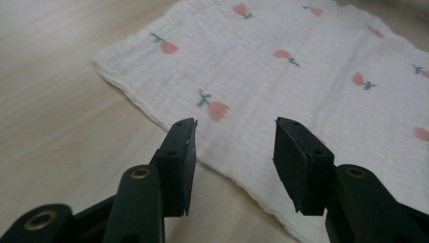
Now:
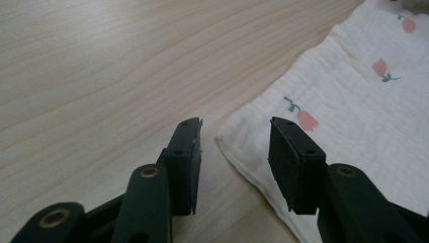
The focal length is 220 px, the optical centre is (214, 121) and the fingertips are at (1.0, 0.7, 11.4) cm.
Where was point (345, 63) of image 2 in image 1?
[211, 8]
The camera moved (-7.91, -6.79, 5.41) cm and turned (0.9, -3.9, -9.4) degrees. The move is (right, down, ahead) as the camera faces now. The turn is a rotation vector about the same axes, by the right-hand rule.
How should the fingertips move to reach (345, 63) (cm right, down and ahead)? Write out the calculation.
In image 1: (211, 8)
Lens distortion: small
Without the rotation = (211, 8) rotated by (-0.9, 3.9, 9.4) degrees = (244, 14)
Disparity in x = 244 − 345 = -101 px
Pixels from centre = 244 − 214 = 30 px
Depth = (focal length × move right − pixels from centre × move ahead) / disparity = (220 × (-7.91) − 30 × 5.41) / (-101) = (-1740.2 − 162.3) / (-101) = -1902.5 / (-101) = 18.8 cm
Right of the camera = (x − centre x) × depth / focal length = (345 − 214) × 18.8 / 220 = 11.2 cm
Down from the camera = (y − centre y) × depth / focal length = (63 − 121) × 18.8 / 220 = -5.0 cm
Offset = (right, down, depth) − fingertips = (11.2, -5.0, 18.8) − (1.0, 0.7, 11.4) = (10.2, -5.7, 7.4) cm
Is that point where the fingertips would close? no
